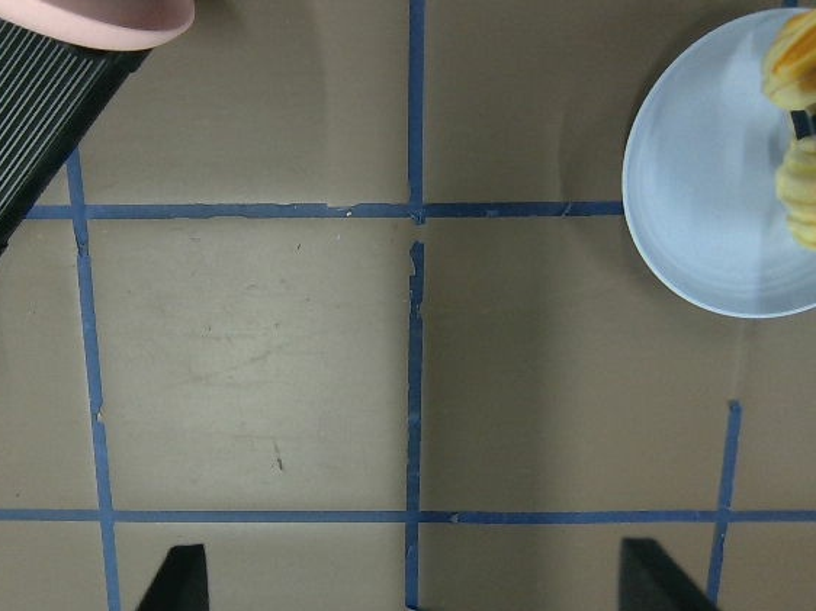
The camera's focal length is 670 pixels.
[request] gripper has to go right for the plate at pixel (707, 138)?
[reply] Yes.
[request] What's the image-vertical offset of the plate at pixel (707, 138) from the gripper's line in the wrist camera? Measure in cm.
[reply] Up: 14.4 cm.
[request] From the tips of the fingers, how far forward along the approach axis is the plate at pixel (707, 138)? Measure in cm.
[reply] Roughly 31.7 cm.
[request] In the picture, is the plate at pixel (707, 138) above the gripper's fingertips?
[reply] Yes.
